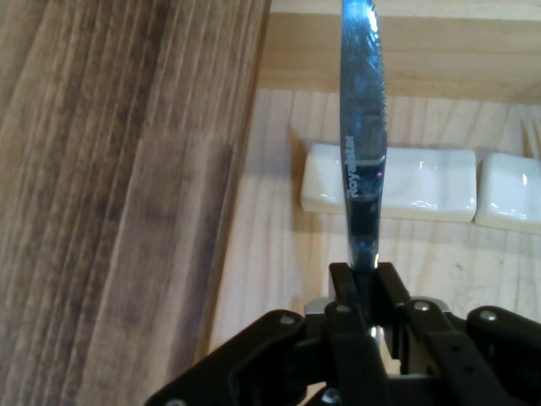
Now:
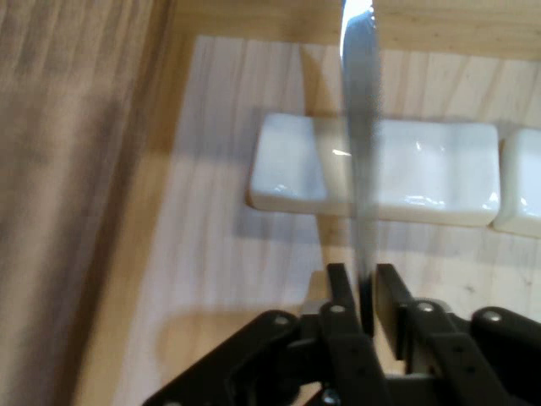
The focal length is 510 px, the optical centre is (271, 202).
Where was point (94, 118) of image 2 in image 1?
[216, 155]
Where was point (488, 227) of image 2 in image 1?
[471, 222]
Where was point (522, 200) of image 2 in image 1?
[492, 203]
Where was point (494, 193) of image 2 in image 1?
[472, 199]
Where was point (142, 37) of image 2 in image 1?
[242, 107]
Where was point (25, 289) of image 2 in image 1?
[183, 251]
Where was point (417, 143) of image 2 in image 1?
[420, 162]
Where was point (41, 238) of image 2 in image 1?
[190, 223]
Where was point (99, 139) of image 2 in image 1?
[220, 167]
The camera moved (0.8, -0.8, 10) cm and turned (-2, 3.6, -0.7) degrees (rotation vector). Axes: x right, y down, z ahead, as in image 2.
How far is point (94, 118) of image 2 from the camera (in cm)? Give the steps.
Same point in image 1: (216, 155)
Lens distortion: small
Corrected for the turn = (216, 155) rotated by (2, -3.6, 0.7) degrees = (184, 136)
Disparity in x = 184 - 94 = 90 px
Pixels from centre = 184 - 271 = -87 px
Depth = (focal length · move right - pixels from centre · move ahead) / disparity = (510 · 0.8 - (-87) · 10) / 90 = (408 - (-870)) / 90 = 1278 / 90 = 14.2 cm
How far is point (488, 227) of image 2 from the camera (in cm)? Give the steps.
Same point in image 1: (471, 222)
Lens distortion: small
Corrected for the turn = (471, 222) rotated by (2, -3.6, 0.7) degrees = (435, 206)
Disparity in x = 435 - 488 = -53 px
Pixels from centre = 435 - 271 = 164 px
Depth = (focal length · move right - pixels from centre · move ahead) / disparity = (510 · 0.8 - 164 · 10) / (-53) = (408 - 1640) / (-53) = -1232 / (-53) = 23.2 cm
